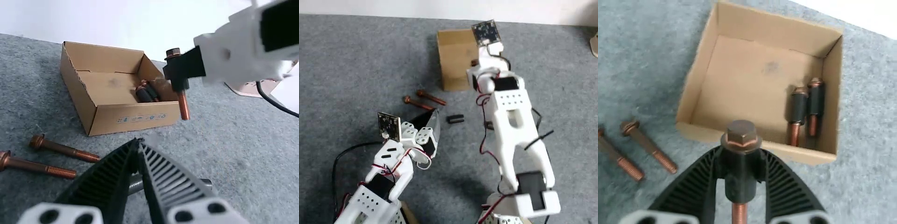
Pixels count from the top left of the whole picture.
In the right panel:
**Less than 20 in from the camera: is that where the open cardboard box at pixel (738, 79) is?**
Yes.

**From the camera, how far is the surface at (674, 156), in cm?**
22.8 cm.

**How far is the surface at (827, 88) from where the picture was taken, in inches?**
9.9 in.

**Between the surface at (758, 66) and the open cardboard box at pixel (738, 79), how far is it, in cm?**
3.3 cm.

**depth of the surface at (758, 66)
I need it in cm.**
27.6 cm.

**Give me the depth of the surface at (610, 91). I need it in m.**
0.244 m.

